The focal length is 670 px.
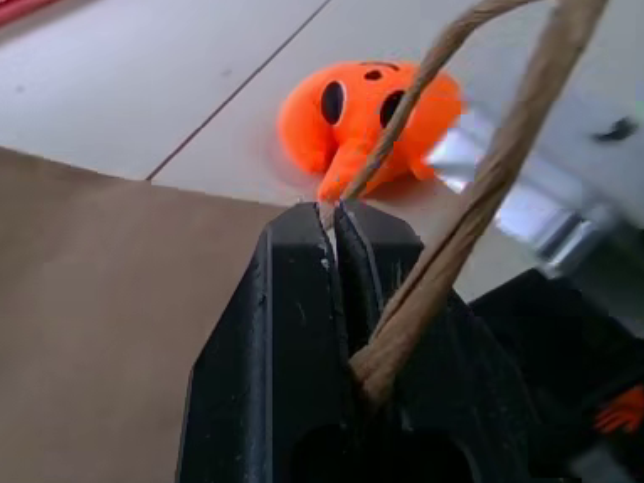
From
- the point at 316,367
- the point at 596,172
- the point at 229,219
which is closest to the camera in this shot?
the point at 316,367

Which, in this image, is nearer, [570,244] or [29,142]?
[570,244]

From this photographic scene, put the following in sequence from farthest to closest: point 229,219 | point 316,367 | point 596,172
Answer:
point 229,219, point 596,172, point 316,367

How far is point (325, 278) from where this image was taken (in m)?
0.070

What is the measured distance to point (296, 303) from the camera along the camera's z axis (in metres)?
0.066

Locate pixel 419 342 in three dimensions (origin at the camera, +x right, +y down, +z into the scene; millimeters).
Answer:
(9, 9, 65)

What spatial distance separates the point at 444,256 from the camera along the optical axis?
0.068m

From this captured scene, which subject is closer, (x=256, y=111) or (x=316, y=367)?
(x=316, y=367)

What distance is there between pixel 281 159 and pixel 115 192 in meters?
0.086

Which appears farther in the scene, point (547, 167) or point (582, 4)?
point (547, 167)

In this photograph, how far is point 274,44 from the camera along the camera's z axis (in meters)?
0.435

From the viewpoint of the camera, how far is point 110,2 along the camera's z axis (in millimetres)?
493

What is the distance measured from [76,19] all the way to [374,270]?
1.549ft

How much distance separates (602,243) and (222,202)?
8.50 inches

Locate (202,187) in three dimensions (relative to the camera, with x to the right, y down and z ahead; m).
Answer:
(-0.059, -0.027, 0.328)

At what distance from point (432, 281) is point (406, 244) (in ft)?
0.034

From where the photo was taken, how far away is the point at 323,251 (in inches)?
2.98

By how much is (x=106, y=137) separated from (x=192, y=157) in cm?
5.4

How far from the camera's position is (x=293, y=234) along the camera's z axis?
8.0 cm

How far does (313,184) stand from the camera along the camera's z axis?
0.328m

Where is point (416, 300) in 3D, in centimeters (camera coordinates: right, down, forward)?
(0.9, 0.6, 6.6)

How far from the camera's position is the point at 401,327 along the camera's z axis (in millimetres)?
64

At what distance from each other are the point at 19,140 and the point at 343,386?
0.349 m
